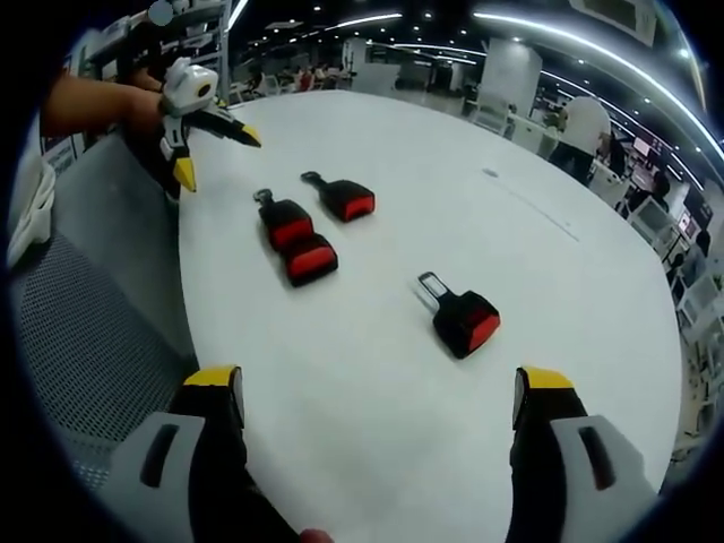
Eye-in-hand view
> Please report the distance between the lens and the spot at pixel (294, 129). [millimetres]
Around 597mm
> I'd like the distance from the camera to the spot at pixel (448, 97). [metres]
Around 2.705m
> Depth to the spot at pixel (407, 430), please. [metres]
Around 0.152m
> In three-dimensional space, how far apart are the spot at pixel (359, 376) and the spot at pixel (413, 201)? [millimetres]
Around 283mm
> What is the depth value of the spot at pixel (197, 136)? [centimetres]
Around 62.8cm
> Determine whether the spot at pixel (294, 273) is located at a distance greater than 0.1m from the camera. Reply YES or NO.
YES
